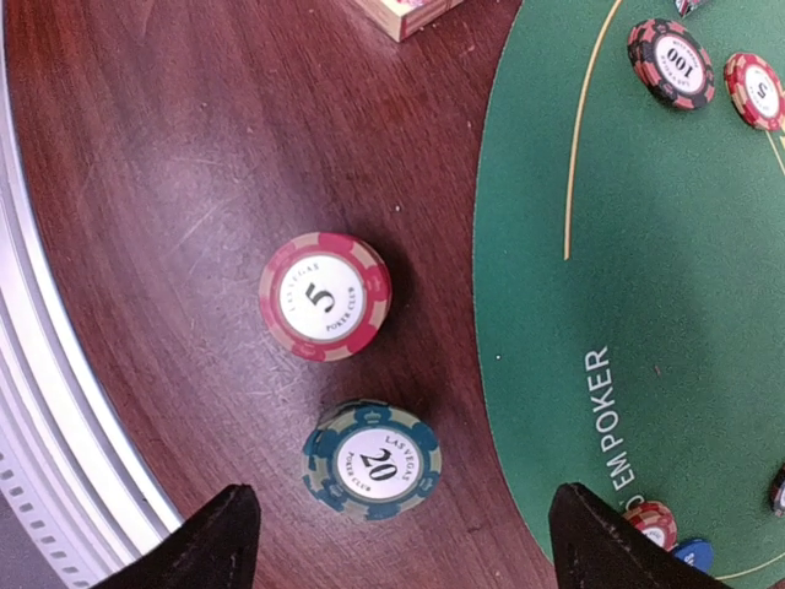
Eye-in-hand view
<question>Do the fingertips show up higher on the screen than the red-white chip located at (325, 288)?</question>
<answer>No.</answer>
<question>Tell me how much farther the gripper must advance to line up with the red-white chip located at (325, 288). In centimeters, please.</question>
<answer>5.1 centimeters.</answer>
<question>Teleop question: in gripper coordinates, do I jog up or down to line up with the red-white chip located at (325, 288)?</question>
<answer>Up.</answer>
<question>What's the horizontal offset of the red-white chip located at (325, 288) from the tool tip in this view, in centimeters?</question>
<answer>Left: 2.4 centimeters.</answer>
